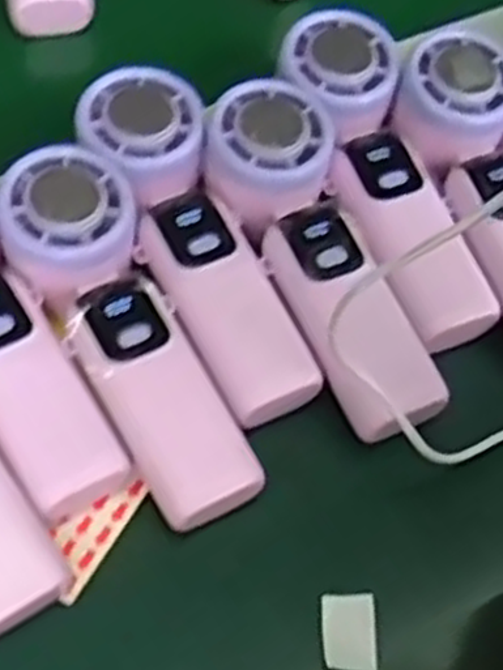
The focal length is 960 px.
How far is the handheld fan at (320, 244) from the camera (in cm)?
42.2
